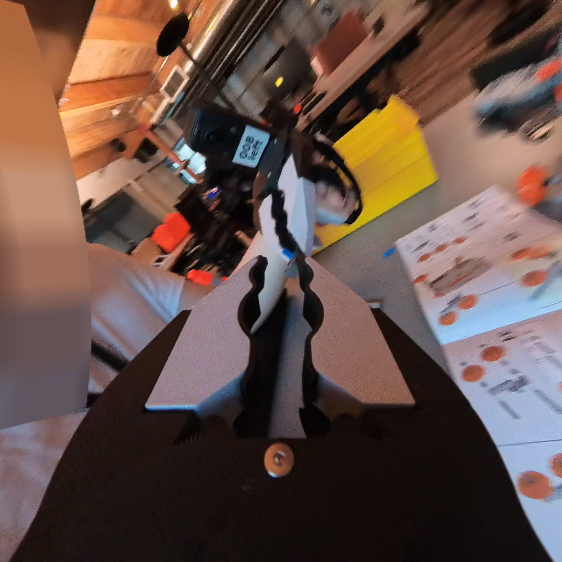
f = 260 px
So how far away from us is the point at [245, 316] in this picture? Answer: approx. 9.8 centimetres
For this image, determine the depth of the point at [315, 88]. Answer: approx. 226.7 centimetres
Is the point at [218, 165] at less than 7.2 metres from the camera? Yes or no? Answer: yes
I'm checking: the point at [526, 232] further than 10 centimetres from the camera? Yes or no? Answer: yes
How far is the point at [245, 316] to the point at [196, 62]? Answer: approx. 308.8 centimetres
